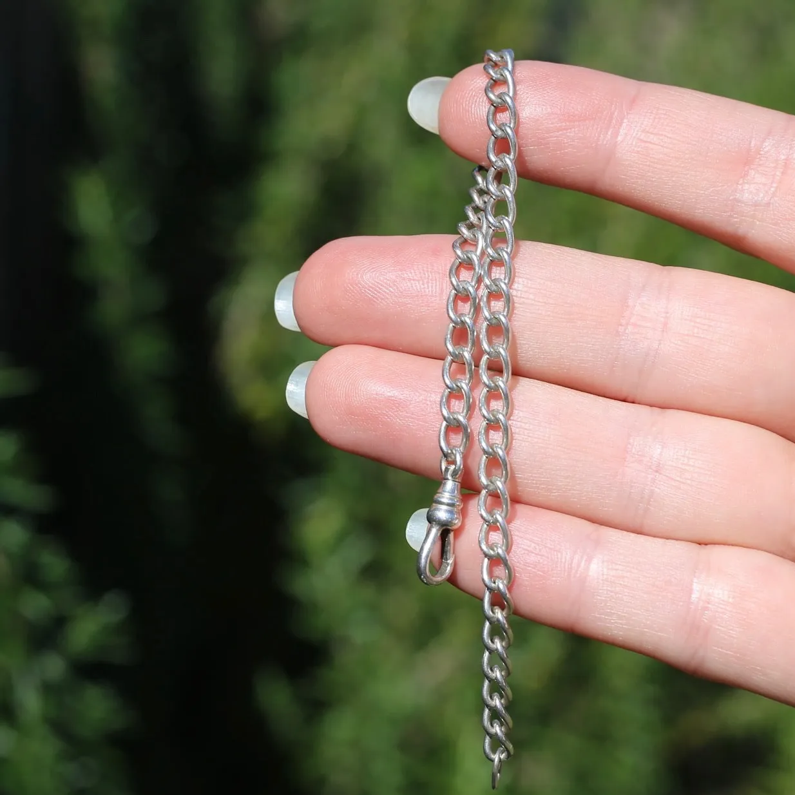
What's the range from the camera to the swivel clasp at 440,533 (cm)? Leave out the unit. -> 20.6
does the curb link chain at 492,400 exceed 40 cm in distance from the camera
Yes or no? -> no
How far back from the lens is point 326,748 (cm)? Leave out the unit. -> 25.7
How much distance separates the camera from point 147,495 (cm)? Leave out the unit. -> 26.1
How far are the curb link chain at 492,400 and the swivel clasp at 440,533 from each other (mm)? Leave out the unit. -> 22
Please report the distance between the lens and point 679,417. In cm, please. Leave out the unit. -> 21.3
